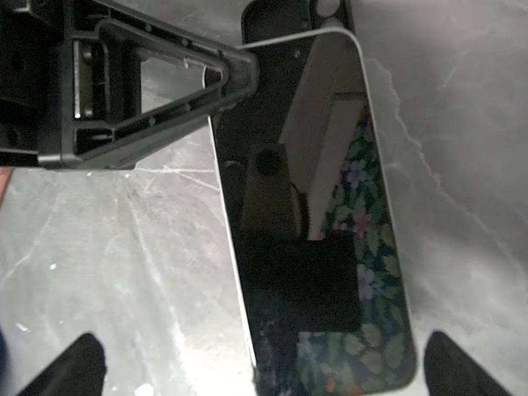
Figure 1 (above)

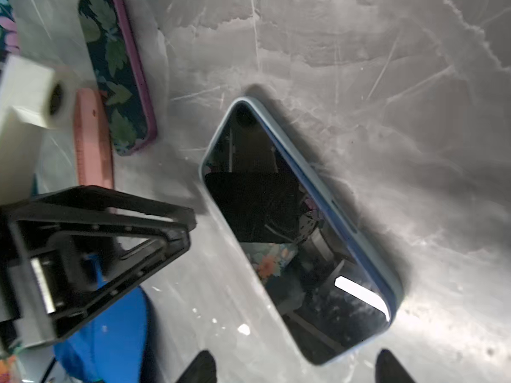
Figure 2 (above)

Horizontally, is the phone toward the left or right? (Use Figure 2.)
Right.
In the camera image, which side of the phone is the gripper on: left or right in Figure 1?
Left.
